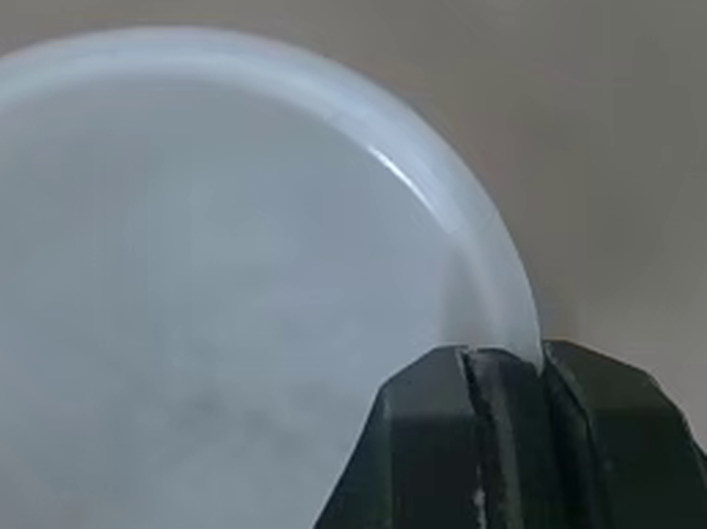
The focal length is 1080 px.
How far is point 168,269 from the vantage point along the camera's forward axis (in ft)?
0.349

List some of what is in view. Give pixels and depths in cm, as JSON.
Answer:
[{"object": "translucent lid", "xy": [141, 417], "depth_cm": 10.9}]

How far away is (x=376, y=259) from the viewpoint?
0.106 meters

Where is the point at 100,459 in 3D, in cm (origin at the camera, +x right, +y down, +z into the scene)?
(-2.5, 1.9, 10.8)

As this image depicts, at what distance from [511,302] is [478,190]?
1.1 centimetres

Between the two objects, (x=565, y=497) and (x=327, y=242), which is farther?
(x=327, y=242)

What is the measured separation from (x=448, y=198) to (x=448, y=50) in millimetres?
14

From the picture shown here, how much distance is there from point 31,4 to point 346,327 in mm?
42

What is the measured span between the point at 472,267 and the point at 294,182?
1.9 centimetres

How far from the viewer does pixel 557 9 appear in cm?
10.2

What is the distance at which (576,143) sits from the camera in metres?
0.103

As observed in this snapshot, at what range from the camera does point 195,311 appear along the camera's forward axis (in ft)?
0.353

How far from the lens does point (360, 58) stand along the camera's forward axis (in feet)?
0.328

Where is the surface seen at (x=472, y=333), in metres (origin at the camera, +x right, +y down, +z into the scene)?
(0.012, 0.007, 0.104)

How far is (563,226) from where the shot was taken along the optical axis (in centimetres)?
10.3

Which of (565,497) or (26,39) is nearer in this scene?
(565,497)

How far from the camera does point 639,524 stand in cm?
6.5

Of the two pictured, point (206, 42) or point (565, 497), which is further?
point (206, 42)
